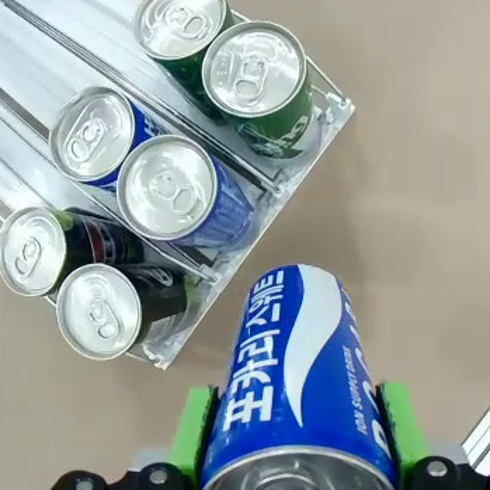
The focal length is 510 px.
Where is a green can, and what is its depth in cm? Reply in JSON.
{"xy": [256, 62], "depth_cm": 23.7}
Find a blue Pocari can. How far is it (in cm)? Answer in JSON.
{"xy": [98, 128], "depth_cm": 24.3}
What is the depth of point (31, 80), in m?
0.394
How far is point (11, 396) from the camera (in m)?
0.395
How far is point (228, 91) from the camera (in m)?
0.238
